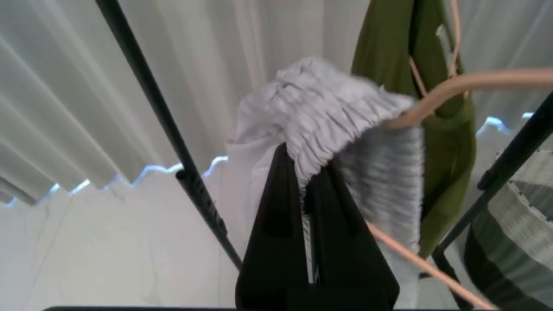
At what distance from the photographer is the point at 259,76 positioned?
1122mm

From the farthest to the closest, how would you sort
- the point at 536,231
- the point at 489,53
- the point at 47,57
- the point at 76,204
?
the point at 76,204, the point at 489,53, the point at 47,57, the point at 536,231

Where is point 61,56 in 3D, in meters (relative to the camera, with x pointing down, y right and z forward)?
(-0.354, -0.751, 0.976)

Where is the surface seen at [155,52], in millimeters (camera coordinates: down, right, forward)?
(-377, -432, 1006)

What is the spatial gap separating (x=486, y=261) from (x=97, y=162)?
165.1cm

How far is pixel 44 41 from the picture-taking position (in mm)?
925

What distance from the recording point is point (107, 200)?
1.41 metres

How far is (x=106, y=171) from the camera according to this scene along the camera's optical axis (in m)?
1.41

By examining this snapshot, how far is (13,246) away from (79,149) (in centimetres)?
55.5

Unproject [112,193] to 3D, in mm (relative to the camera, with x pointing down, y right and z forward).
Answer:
(192, -834, 1435)

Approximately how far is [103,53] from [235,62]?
46.9 cm

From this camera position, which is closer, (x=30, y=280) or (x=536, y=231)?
(x=536, y=231)

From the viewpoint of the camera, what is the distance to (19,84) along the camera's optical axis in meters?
0.99

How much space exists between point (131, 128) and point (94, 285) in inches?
26.69

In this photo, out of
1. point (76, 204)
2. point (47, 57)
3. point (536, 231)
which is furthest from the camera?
point (76, 204)

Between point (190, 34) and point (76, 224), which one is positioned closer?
point (190, 34)

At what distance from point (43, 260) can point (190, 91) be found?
998 mm

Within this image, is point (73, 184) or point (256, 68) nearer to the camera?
point (256, 68)

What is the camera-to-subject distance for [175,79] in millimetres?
1115

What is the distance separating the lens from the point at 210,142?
1.41 metres

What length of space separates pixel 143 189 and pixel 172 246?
38.5cm

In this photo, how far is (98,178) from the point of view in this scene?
141.3cm

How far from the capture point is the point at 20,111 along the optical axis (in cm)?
105.9
